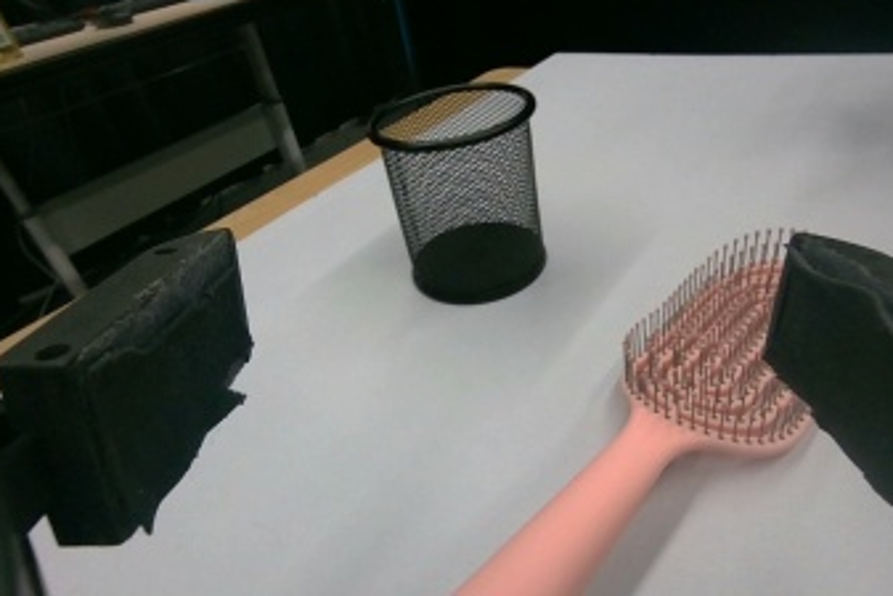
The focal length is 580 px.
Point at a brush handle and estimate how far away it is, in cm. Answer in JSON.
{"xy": [544, 562], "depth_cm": 17.2}
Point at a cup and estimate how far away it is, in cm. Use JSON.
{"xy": [446, 154], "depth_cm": 27.6}
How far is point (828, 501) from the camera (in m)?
0.20
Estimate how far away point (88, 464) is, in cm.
6.2
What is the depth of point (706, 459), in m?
0.22
